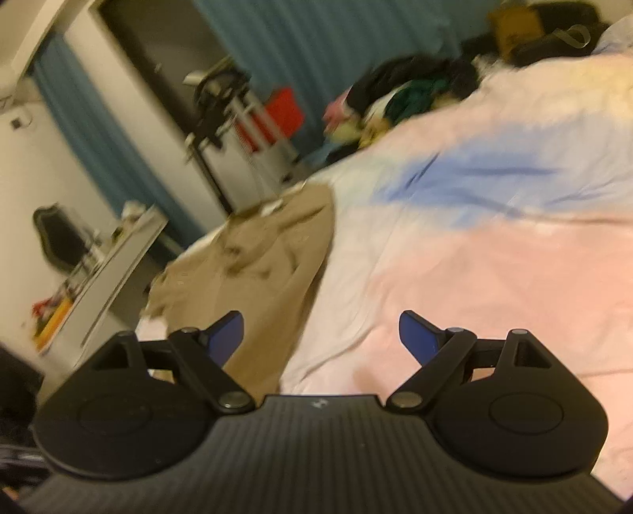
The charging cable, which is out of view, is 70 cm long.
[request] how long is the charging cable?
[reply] The charging cable is 70 cm long.
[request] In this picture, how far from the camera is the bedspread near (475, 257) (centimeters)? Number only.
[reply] 28.5
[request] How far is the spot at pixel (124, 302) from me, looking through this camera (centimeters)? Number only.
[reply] 160.2
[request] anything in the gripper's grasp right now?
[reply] No, it's empty
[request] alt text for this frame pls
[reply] Tilted gripper view of a lived-in bedroom
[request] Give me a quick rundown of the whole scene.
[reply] A bed with a pastel pink, blue and white cover fills the right side, with a tan garment laid on it and a pile of mixed clothes toward the back. Behind it are blue curtains, and a white table with a dark mirror-like object and small items stands at the left. The view is tilted, and the black gripper runs along the bottom.
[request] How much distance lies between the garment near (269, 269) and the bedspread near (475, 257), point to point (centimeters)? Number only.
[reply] 28.9
